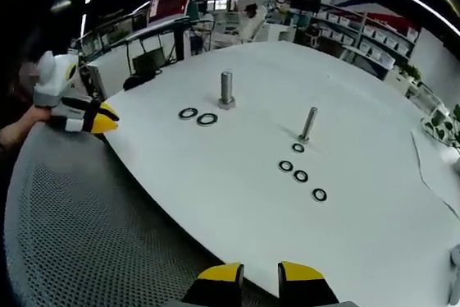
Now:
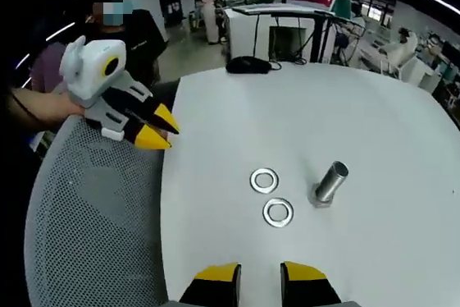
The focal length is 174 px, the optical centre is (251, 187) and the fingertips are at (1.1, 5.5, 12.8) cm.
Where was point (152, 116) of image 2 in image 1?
[99, 109]
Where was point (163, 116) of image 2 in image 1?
[107, 108]
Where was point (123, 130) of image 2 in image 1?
[83, 118]
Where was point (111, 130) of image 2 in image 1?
[75, 119]
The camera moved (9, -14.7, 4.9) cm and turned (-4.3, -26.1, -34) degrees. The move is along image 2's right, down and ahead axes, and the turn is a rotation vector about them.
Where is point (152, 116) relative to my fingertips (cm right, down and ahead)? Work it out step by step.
Same point in image 1: (99, 109)
Lens distortion: too large to triangulate
Depth ~ 18.8 cm
Right of the camera ~ -13.2 cm
Down from the camera ~ -9.4 cm
Offset = (right, down, depth) - fingertips = (-13.2, -9.4, 18.8) - (1.1, 5.5, 12.8) = (-14.3, -14.9, 6.0) cm
Between the fingers? no
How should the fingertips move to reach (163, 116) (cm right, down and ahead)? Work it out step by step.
Same point in image 1: (107, 108)
Lens distortion: too large to triangulate
Depth ~ 19.6 cm
Right of the camera ~ -11.8 cm
Down from the camera ~ -9.4 cm
Offset = (right, down, depth) - fingertips = (-11.8, -9.4, 19.6) - (1.1, 5.5, 12.8) = (-12.9, -14.9, 6.8) cm
Between the fingers? no
